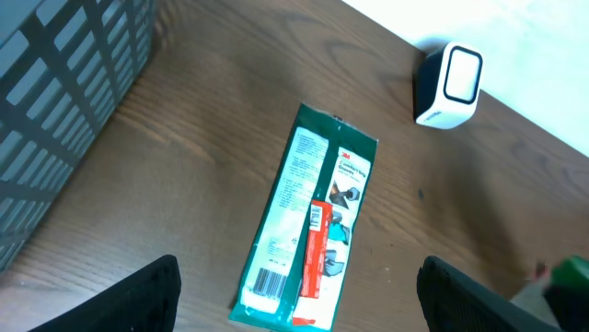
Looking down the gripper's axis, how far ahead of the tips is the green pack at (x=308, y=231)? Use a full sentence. The approach depth from the fingertips to the green pack at (x=308, y=231) is about 24.5 centimetres.
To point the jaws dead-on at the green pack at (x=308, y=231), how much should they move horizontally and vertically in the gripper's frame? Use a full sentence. To line the gripper up with the green pack at (x=308, y=231) in its own frame, it should move 1.6 centimetres to the right and 17.9 centimetres down.
